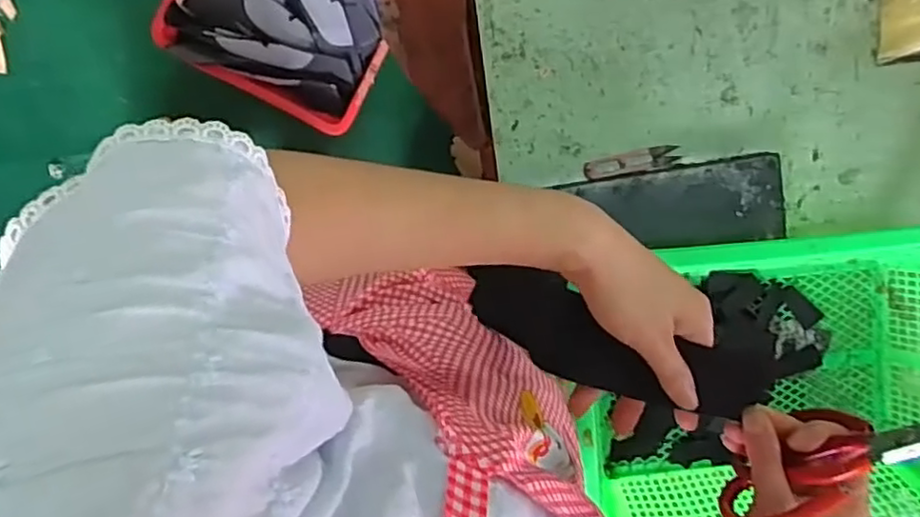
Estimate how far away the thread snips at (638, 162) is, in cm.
71.2
